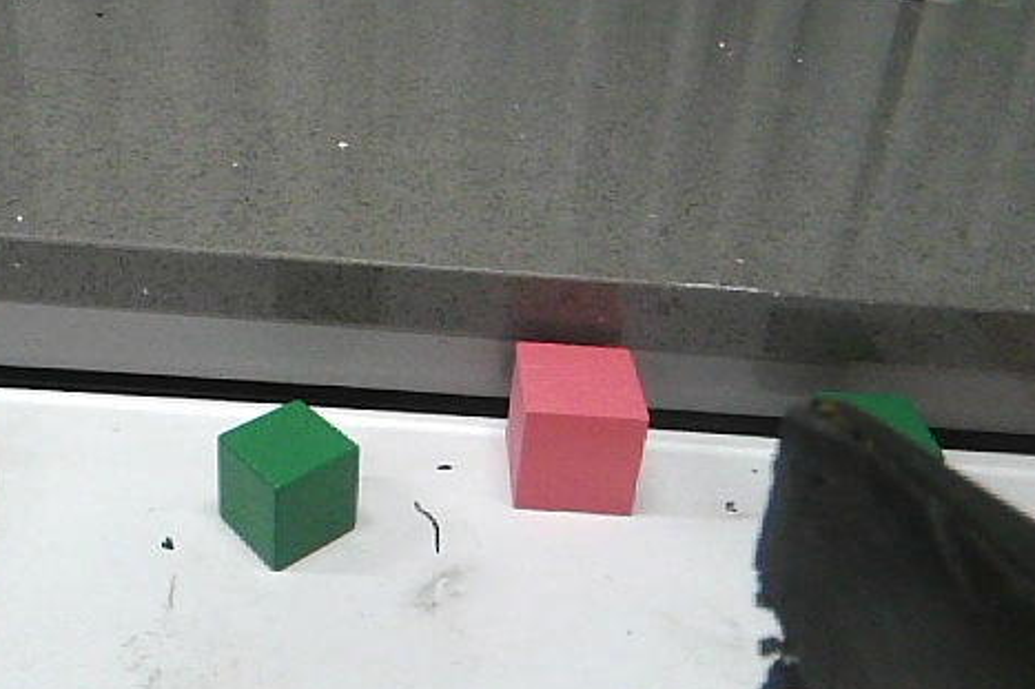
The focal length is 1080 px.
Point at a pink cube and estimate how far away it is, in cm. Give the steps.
Position in the image: (577, 433)
Edges: (572, 511), (583, 347)
Size in the image = √((583 − 572)² + (511 − 347)²) = 164 px
True size ≈ 8.1 cm
Depth = focal length × true size / size in the image = 1080 × 8.1 / 164 = 53.3 cm
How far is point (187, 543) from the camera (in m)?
0.51
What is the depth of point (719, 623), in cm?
48.6
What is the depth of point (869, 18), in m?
1.03
